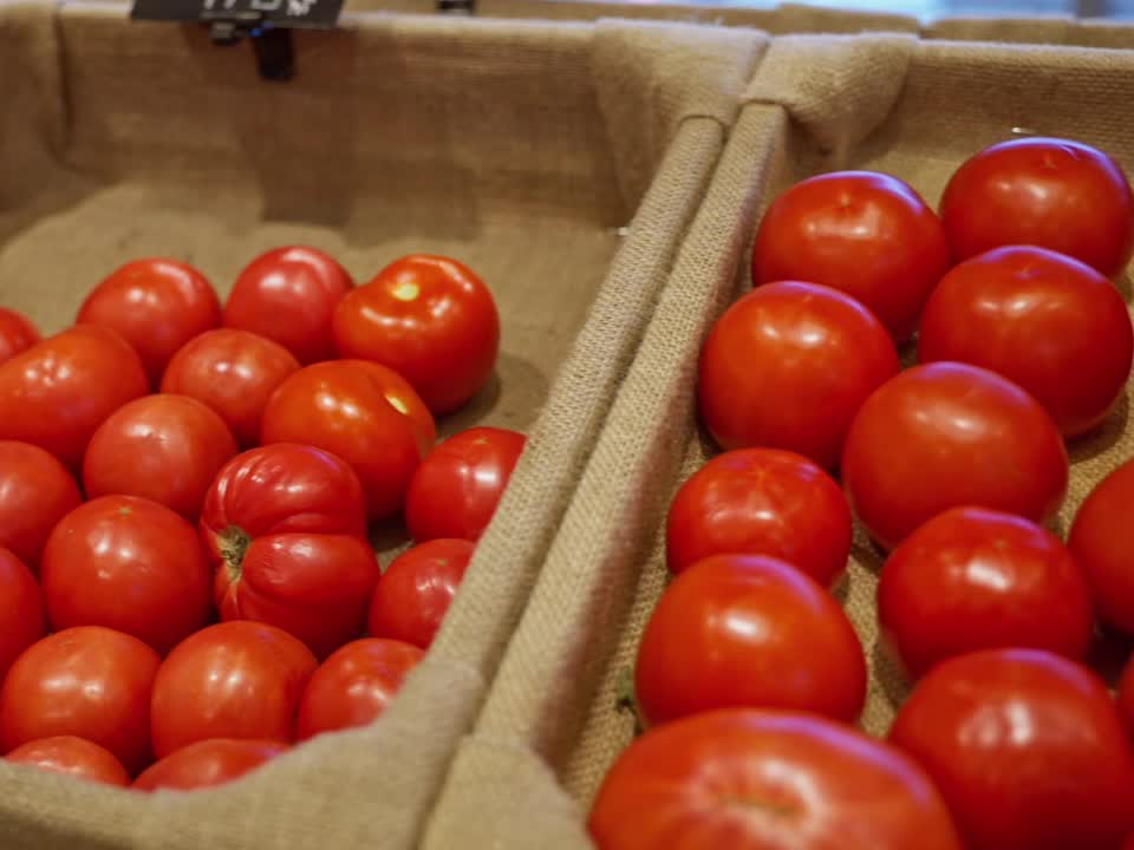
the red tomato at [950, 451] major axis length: 78 millimeters
